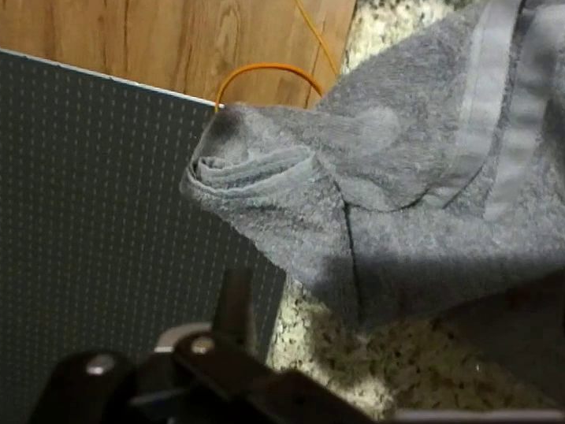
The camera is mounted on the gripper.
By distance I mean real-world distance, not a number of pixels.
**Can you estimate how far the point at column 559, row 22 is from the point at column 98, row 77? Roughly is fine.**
That's roughly 1.10 m.

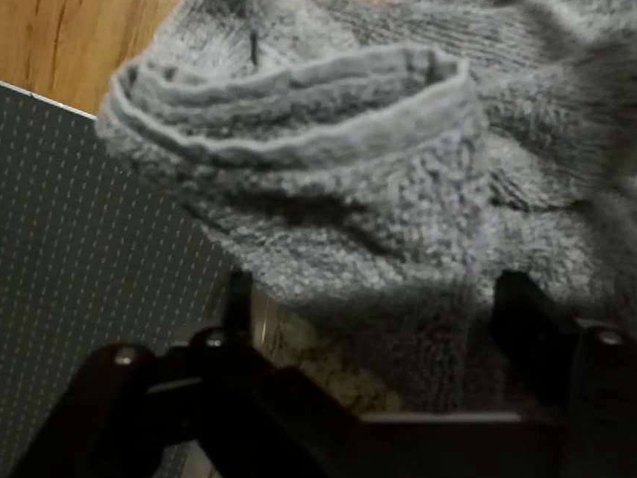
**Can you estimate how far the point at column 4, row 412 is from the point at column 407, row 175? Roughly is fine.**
That's roughly 1.30 m.

